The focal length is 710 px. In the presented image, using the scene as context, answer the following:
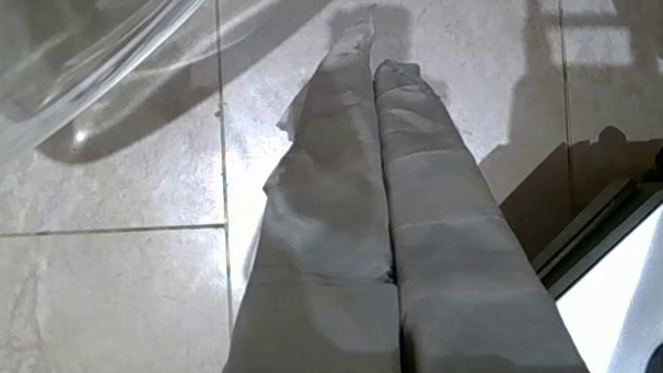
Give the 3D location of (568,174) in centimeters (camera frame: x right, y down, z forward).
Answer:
(22.4, -1.3, 68.4)

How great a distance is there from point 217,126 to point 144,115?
0.226 ft

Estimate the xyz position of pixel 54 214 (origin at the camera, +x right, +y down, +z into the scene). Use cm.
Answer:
(-26.0, 2.6, 66.1)

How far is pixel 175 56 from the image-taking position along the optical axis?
660mm

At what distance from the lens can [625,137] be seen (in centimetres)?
68.5

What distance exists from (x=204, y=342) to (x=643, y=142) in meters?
0.458

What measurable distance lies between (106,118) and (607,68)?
48.0 centimetres

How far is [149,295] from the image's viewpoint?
0.669m

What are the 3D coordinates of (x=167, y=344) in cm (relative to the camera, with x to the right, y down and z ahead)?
(-15.3, 14.5, 67.2)

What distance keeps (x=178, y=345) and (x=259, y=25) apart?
30.8 centimetres

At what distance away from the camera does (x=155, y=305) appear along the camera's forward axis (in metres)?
0.670

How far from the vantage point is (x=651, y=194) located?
0.437 meters

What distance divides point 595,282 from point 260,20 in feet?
1.260

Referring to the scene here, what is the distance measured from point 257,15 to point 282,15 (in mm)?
24

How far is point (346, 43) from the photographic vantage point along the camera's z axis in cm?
68.2

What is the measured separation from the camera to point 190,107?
662 millimetres

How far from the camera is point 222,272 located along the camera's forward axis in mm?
672

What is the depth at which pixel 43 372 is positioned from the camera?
0.667 metres
